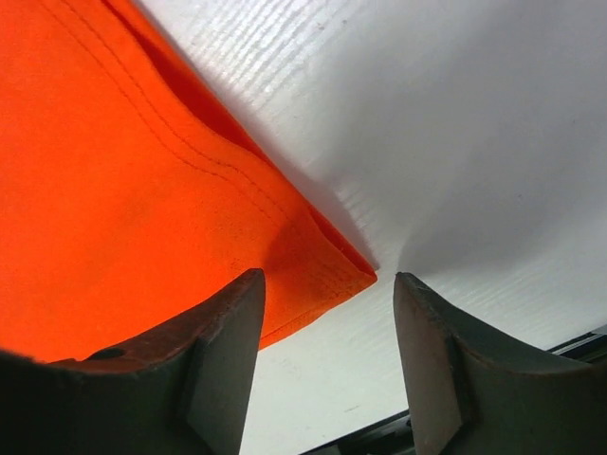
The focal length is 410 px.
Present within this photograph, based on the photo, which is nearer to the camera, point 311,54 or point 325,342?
point 311,54

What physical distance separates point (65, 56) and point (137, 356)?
0.10 metres

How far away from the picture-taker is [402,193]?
0.13 meters

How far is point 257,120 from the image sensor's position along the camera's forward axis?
12.8cm

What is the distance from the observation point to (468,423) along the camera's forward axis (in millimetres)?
63

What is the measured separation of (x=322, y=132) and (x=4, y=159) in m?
0.12

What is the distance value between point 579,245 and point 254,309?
106 millimetres

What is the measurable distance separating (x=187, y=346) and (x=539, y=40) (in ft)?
0.36

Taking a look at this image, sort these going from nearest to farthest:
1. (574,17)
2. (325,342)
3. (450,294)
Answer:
1. (574,17)
2. (450,294)
3. (325,342)

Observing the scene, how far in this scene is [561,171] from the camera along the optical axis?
0.12 metres

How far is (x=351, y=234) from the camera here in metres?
0.14

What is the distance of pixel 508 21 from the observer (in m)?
0.10

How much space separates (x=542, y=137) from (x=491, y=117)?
1.6 centimetres

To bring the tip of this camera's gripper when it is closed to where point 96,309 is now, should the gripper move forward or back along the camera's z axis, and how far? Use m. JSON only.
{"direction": "forward", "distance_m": 0.047}

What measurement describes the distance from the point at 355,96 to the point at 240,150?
39 mm

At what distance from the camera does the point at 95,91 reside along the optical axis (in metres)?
0.14

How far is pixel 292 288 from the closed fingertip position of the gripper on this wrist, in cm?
1.7

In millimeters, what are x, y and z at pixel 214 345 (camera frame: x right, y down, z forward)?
(-18, 24, 85)

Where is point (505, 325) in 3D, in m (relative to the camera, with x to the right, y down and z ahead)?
(0.077, 0.037, 0.150)

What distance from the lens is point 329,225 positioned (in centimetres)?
14.3

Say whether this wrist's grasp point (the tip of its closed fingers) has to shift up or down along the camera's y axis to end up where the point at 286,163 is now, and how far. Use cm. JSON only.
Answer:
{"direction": "up", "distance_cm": 3.9}

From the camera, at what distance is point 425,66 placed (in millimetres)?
109

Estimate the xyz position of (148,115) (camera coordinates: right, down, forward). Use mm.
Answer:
(-48, -35, 133)

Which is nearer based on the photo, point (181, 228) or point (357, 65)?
point (357, 65)

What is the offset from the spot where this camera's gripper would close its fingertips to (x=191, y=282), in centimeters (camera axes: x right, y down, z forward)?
(-5.5, 0.4, 2.4)

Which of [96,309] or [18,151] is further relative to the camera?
[96,309]

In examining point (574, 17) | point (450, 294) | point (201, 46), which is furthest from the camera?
point (450, 294)
